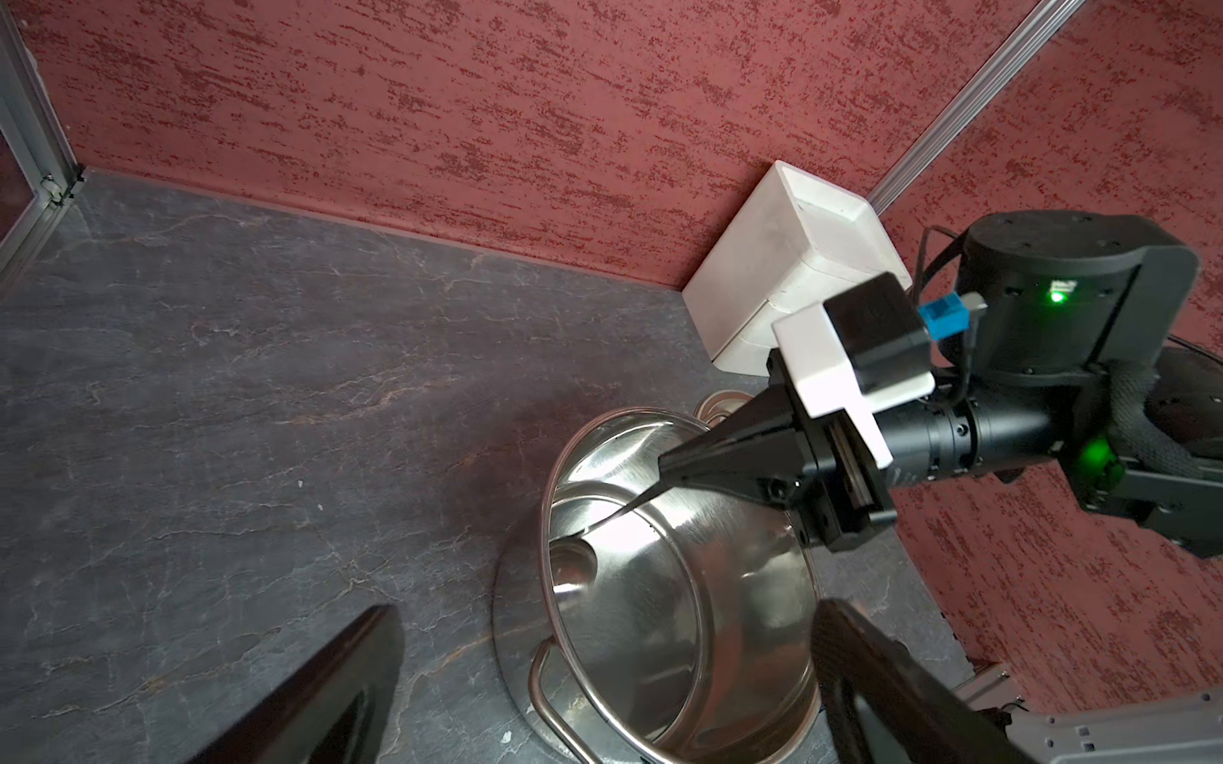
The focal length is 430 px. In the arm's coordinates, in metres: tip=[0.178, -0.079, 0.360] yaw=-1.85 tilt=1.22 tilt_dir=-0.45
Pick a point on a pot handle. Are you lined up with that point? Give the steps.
Pot handle: at (545, 709)
Where the gripper would land, going straight down: (416, 732)
Gap right in the image ~ 0.047 m
Gap up in the image ~ 0.002 m
Image right, in the arm's axes = (cos(yaw), sin(yaw)) = (cos(-1.85), sin(-1.85)) = (-0.276, -0.961)
Image up, in the arm's axes = (-sin(yaw), cos(yaw)) = (0.961, -0.276)
Move = gap right * image right + gap up * image up = 0.047 * (-0.276, -0.961) + 0.002 * (0.961, -0.276) = (-0.011, -0.046) m
Target = tip + move = (0.178, -0.079) + (-0.011, -0.046) = (0.167, -0.125) m
Length of the move = sqrt((-0.011)**2 + (-0.046)**2) = 0.047 m
Lined up (within 0.02 m)? 0.047 >= 0.02, so no
